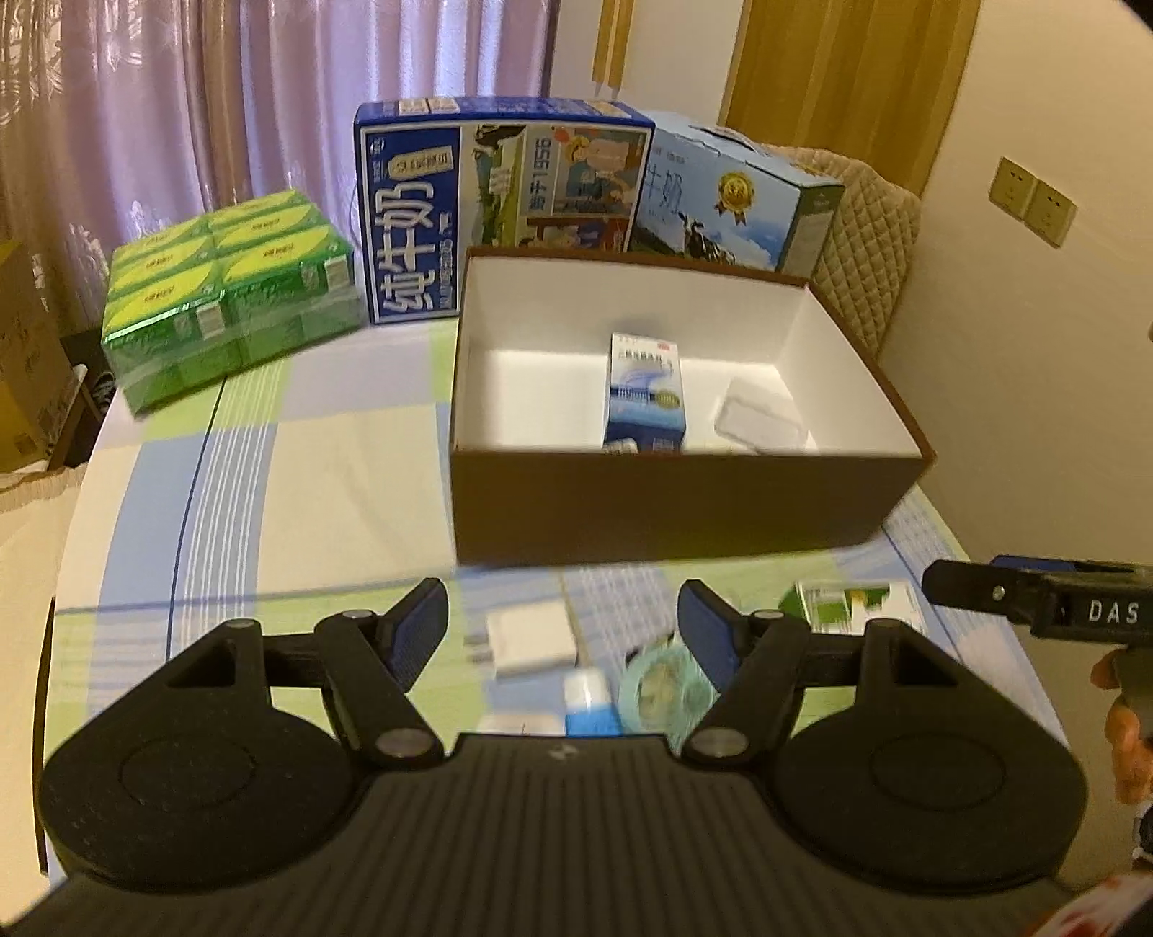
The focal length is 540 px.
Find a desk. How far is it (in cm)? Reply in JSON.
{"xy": [288, 504], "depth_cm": 37.7}
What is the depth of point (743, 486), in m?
0.32
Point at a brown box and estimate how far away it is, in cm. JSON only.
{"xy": [677, 497], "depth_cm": 32.4}
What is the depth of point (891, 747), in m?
0.05
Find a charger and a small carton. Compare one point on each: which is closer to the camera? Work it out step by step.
Charger: at (530, 638), depth ≈ 31.0 cm
Small carton: at (643, 393), depth ≈ 44.5 cm
Depths: 31.0 < 44.5
Answer: charger
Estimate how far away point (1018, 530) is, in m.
0.71
